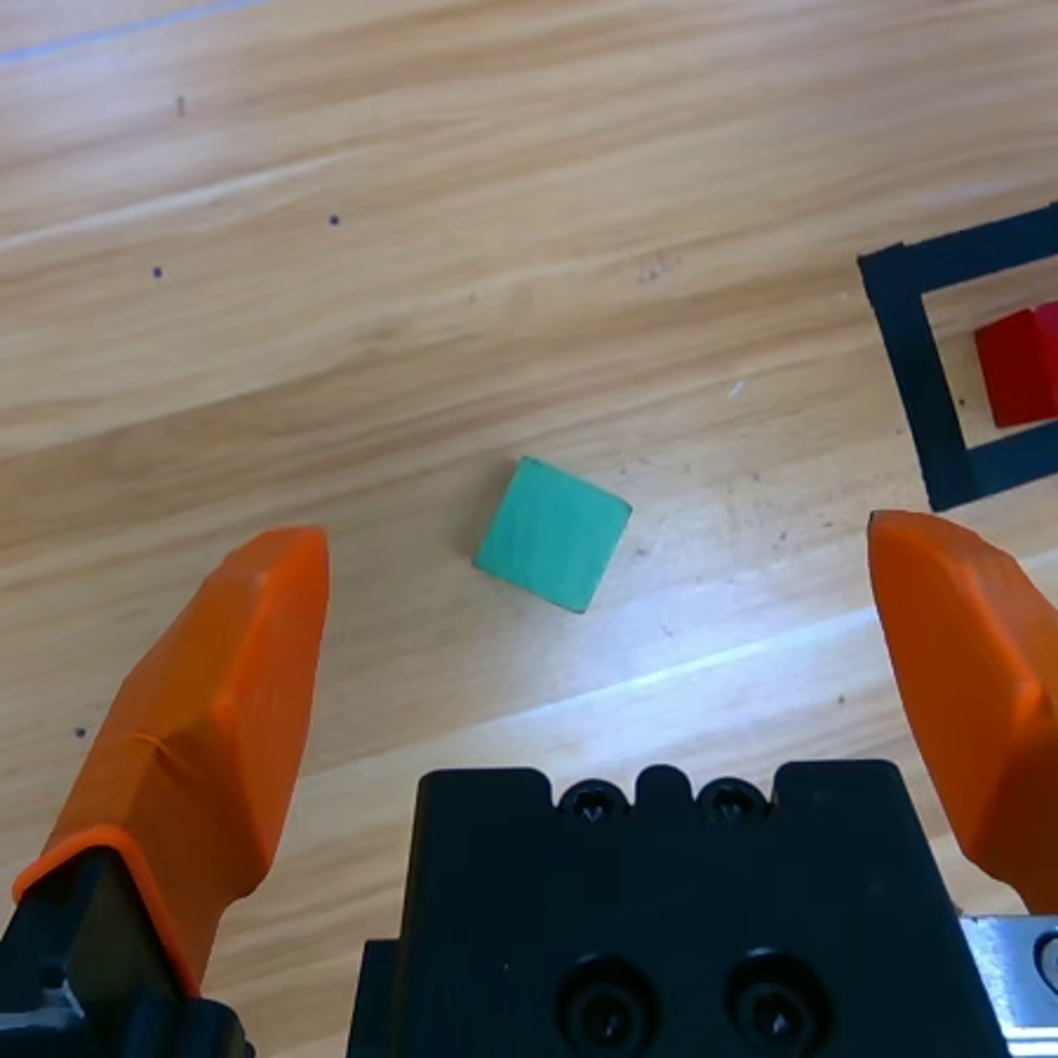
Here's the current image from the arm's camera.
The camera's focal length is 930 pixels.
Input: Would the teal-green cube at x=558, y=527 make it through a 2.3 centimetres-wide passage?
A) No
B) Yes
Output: A)
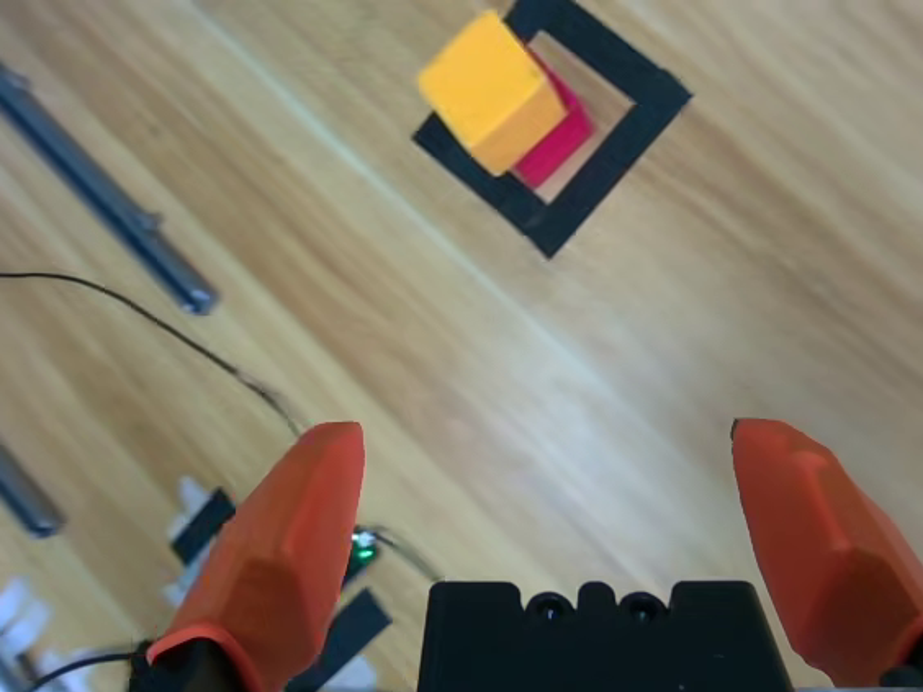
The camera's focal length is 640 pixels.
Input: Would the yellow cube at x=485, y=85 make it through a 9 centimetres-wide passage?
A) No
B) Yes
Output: B)
